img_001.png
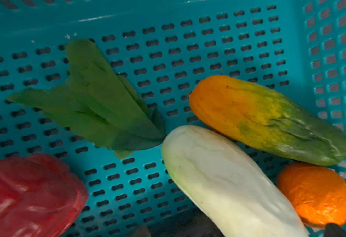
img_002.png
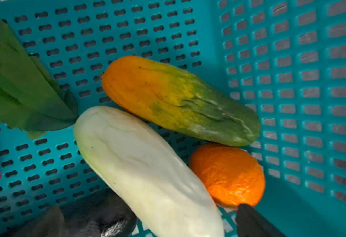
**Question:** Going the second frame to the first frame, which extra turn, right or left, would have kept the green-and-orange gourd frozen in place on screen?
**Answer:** right

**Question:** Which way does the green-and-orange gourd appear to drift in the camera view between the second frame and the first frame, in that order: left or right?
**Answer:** right

